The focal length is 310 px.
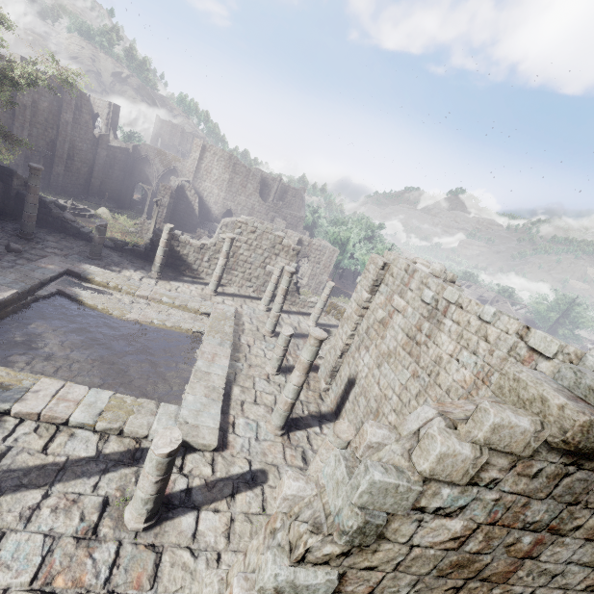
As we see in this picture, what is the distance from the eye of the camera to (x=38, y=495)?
6347 millimetres

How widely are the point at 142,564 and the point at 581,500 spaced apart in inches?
286

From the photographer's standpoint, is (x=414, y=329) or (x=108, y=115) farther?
(x=108, y=115)

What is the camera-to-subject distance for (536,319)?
6076 cm

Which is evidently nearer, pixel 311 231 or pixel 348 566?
pixel 348 566

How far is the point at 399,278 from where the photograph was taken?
11.5 meters

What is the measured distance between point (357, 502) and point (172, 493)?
669cm

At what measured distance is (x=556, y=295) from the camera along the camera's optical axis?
58.8 m

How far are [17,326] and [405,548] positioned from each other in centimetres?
1340

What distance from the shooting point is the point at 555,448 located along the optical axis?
109 inches

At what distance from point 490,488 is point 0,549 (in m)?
7.91

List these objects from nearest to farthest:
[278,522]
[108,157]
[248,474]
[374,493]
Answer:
[374,493]
[278,522]
[248,474]
[108,157]

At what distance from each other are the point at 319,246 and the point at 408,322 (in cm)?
2517

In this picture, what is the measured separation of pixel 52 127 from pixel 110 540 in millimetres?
43763

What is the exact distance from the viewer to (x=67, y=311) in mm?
12710

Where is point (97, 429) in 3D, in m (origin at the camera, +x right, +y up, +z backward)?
(-5.19, -3.46, -8.03)

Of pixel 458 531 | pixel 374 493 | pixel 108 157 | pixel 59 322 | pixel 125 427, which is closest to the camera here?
pixel 374 493

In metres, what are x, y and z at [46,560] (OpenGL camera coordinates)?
(-4.48, -4.72, -5.53)

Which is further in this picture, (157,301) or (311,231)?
(311,231)

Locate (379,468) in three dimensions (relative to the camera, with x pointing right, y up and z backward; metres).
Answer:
(0.71, -1.47, -2.66)

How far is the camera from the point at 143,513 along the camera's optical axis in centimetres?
638

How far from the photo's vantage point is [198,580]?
6148 millimetres

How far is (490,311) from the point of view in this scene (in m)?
7.44
